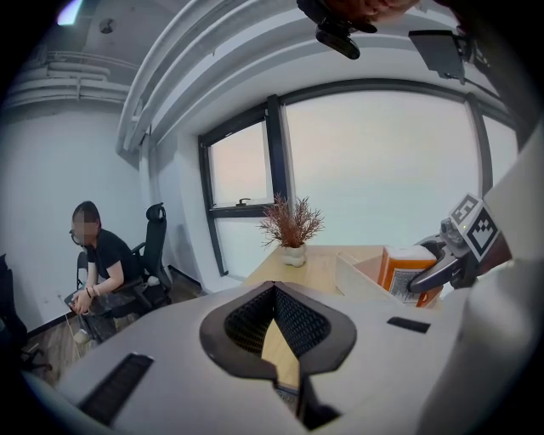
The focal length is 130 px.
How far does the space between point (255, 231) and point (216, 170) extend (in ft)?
2.52

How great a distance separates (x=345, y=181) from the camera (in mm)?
792

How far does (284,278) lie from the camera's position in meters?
0.44

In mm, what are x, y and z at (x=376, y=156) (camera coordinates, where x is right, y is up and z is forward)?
(679, 409, 657)

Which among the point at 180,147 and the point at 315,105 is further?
the point at 180,147

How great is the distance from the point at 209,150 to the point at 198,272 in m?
1.36

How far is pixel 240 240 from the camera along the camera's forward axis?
1317mm

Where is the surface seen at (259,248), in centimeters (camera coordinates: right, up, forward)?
(-12.2, -28.7, 122.7)

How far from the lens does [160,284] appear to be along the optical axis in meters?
0.85

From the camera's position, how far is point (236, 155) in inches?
42.97

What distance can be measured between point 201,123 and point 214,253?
4.622 ft

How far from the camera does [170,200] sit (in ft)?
4.09

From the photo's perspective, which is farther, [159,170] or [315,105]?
[159,170]

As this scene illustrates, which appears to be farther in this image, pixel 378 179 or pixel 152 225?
pixel 152 225

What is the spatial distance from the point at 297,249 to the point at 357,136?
84.2 cm

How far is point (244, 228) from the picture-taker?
1.25 m

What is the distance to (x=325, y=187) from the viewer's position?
2.836 feet

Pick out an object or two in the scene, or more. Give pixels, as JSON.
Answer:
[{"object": "large window", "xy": [382, 170]}]
